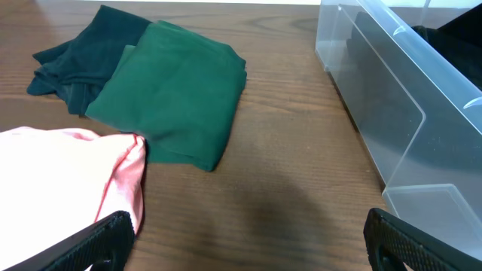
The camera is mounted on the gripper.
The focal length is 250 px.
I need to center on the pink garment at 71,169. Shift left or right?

left

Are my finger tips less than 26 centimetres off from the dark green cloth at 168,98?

yes

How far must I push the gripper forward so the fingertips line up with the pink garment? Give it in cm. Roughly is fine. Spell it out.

ten centimetres

